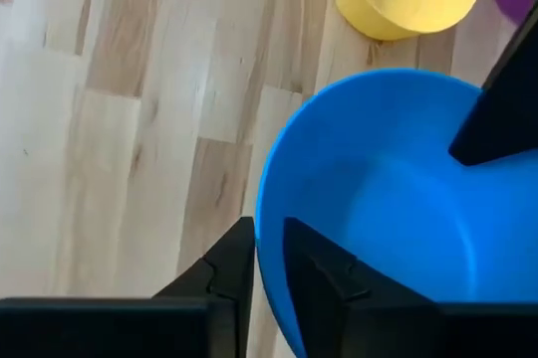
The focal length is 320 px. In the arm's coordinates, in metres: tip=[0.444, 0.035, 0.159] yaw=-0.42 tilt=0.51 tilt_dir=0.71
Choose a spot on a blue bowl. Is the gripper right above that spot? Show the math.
Blue bowl: at (449, 224)
Where the gripper would land: (211, 227)
Gap right in the image ~ 0.086 m
Gap up in the image ~ 0.004 m
Image right, in the arm's axes = (cos(yaw), sin(yaw)) = (cos(-0.42), sin(-0.42)) = (0.913, -0.408)
Image up, in the arm's axes = (-sin(yaw), cos(yaw)) = (0.408, 0.913)
Move = gap right * image right + gap up * image up = 0.086 * (0.913, -0.408) + 0.004 * (0.408, 0.913) = (0.080, -0.031) m
Goal = tip + move = (0.444, 0.035) + (0.080, -0.031) = (0.524, 0.004) m
Distance to move = sqrt(0.080**2 + (-0.031)**2) = 0.086 m
Lined up (within 0.02 m)? 0.086 >= 0.02, so no
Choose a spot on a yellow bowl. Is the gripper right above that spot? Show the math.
Yellow bowl: at (388, 19)
Where the gripper would land: (211, 227)
Gap right in the image ~ 0.118 m
Gap up in the image ~ 0.149 m
Image right, in the arm's axes = (cos(yaw), sin(yaw)) = (cos(-0.42), sin(-0.42)) = (0.913, -0.408)
Image up, in the arm's axes = (-sin(yaw), cos(yaw)) = (0.408, 0.913)
Move = gap right * image right + gap up * image up = 0.118 * (0.913, -0.408) + 0.149 * (0.408, 0.913) = (0.169, 0.088) m
Goal = tip + move = (0.444, 0.035) + (0.169, 0.088) = (0.613, 0.123) m
Distance to move = sqrt(0.169**2 + 0.088**2) = 0.191 m
Lined up (within 0.02 m)? 0.191 >= 0.02, so no
